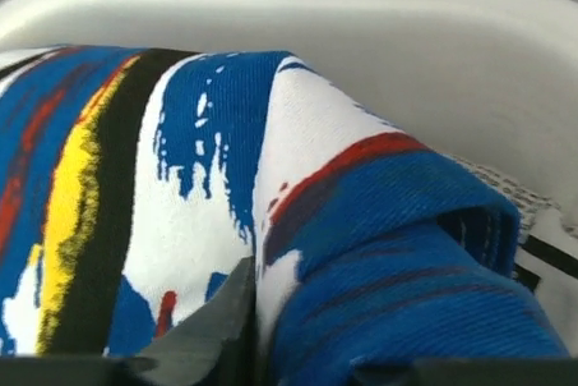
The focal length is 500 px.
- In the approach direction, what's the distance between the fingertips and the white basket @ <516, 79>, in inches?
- 1.2 inches
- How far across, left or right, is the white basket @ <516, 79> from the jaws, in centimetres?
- 6.0 centimetres to the right
